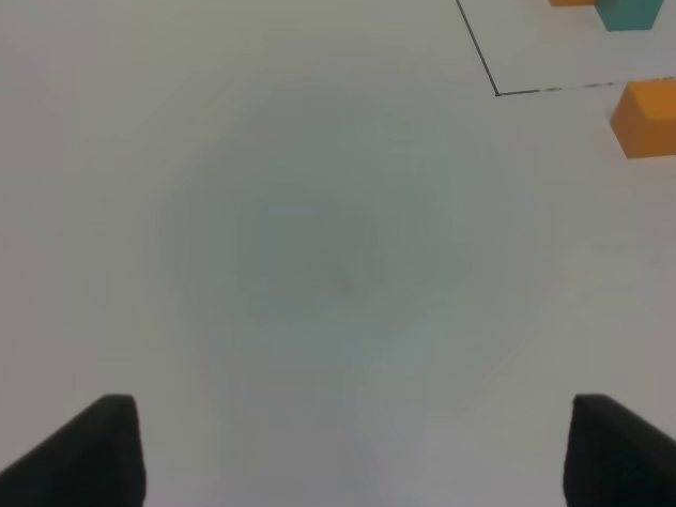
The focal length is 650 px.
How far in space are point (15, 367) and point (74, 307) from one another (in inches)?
1.87

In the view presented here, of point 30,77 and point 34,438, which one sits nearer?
point 34,438

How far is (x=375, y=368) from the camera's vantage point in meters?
0.384

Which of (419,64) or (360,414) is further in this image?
(419,64)

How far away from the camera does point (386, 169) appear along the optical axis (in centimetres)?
47.8

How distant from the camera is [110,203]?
0.456 meters

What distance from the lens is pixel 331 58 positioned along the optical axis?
1.805ft

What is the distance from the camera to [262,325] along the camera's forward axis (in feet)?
1.313

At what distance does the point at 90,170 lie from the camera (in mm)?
473

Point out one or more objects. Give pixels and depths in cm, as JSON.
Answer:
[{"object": "orange cube", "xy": [649, 118], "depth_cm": 46.1}]

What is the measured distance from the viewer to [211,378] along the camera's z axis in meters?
0.379

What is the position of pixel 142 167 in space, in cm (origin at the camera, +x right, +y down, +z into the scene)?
(-14.2, -6.3, 47.6)

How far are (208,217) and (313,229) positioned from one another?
0.074 m

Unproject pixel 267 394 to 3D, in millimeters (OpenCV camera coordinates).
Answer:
(-40, 81, 374)

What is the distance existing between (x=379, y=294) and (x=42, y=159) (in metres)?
0.268

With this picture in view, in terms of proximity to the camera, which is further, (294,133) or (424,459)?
(294,133)

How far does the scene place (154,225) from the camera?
0.445 m

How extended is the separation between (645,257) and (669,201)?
0.186ft
